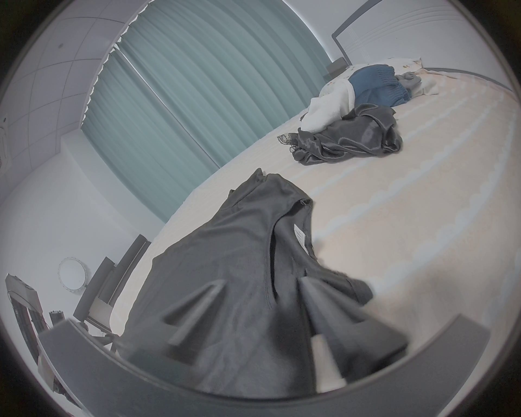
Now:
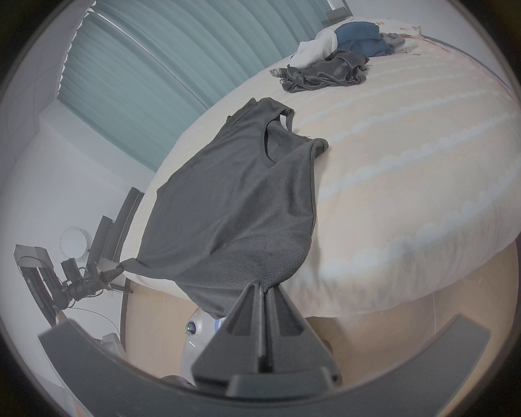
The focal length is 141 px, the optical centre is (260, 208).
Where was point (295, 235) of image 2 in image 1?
out of view
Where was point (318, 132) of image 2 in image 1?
[357, 257]
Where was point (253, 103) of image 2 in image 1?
[259, 177]
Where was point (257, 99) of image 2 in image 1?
[264, 173]
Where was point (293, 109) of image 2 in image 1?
[311, 197]
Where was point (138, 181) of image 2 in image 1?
[146, 229]
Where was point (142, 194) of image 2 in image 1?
[148, 243]
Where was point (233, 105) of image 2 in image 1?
[240, 172]
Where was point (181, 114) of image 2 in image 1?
[193, 170]
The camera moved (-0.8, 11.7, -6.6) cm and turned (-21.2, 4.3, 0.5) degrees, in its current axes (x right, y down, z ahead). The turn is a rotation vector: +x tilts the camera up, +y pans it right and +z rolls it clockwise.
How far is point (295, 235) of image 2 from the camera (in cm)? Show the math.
Same point in image 1: out of view, so can't triangulate
Depth ≈ 12.0 cm
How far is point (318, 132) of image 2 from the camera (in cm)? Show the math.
Same point in image 1: (357, 257)
Lens distortion: too large to triangulate
Depth ≈ 19.0 cm
